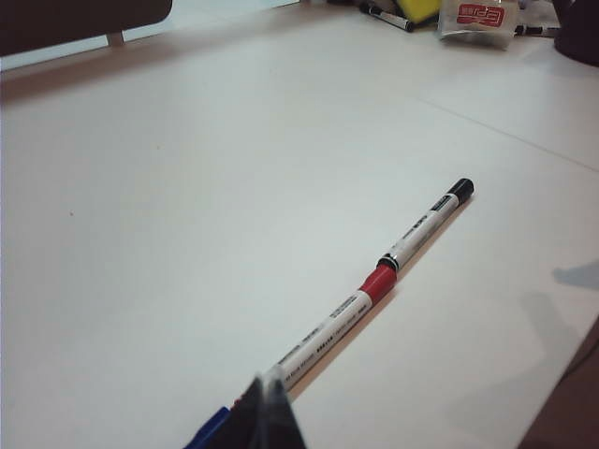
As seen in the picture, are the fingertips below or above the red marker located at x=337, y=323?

Below

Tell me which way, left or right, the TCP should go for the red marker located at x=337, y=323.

Right

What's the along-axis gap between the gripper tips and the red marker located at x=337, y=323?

~6 in

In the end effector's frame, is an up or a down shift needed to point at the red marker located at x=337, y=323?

Down

